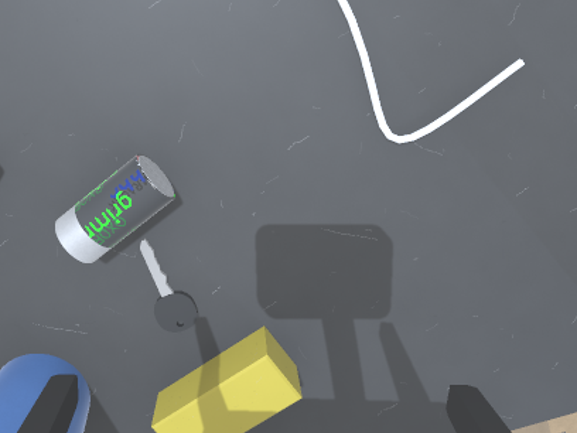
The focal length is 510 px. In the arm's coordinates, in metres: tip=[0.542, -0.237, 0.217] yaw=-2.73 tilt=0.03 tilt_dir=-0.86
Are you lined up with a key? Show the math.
Key: at (168, 299)
Spot straight below the gripper: (249, 203)
Gap right in the picture ≈ -0.038 m
Gap up in the picture ≈ -0.052 m
Picture right, in the arm's axes = (cos(yaw), sin(yaw)) = (cos(-2.73), sin(-2.73)) = (-0.916, -0.400)
Picture up, in the arm's axes = (-sin(yaw), cos(yaw)) = (0.400, -0.916)
Move = gap right · picture right + gap up · picture up = -0.038 · (-0.916, -0.400) + (-0.052) · (0.400, -0.916) = (0.014, 0.063) m
Goal = tip + move = (0.542, -0.237) + (0.014, 0.063) = (0.556, -0.174) m
Length of the move = √(0.014² + 0.063²) = 0.065 m
Lined up (within 0.02 m)? 0.065 ≥ 0.02, so no
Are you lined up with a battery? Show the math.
Battery: at (113, 210)
Spot straight below the gripper: (249, 203)
Gap right in the picture ≈ -0.060 m
Gap up in the picture ≈ 0.003 m
Picture right, in the arm's axes = (cos(yaw), sin(yaw)) = (cos(-2.73), sin(-2.73)) = (-0.916, -0.400)
Picture up, in the arm's axes = (-sin(yaw), cos(yaw)) = (0.400, -0.916)
Move = gap right · picture right + gap up · picture up = -0.060 · (-0.916, -0.400) + 0.003 · (0.400, -0.916) = (0.056, 0.021) m
Goal = tip + move = (0.542, -0.237) + (0.056, 0.021) = (0.598, -0.216) m
Length of the move = √(0.056² + 0.021²) = 0.060 m
Lined up (within 0.02 m)? 0.060 ≥ 0.02, so no
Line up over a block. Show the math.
Block: at (229, 392)
Spot straight below the gripper: (249, 203)
Gap right in the picture ≈ -0.006 m
Gap up in the picture ≈ -0.087 m
Picture right, in the arm's axes = (cos(yaw), sin(yaw)) = (cos(-2.73), sin(-2.73)) = (-0.916, -0.400)
Picture up, in the arm's axes = (-sin(yaw), cos(yaw)) = (0.400, -0.916)
Move = gap right · picture right + gap up · picture up = -0.006 · (-0.916, -0.400) + (-0.087) · (0.400, -0.916) = (-0.029, 0.082) m
Goal = tip + move = (0.542, -0.237) + (-0.029, 0.082) = (0.513, -0.155) m
Length of the move = √((-0.029)² + 0.082²) = 0.087 m
Lined up before the move (within 0.02 m)? 0.087 ≥ 0.02, so no
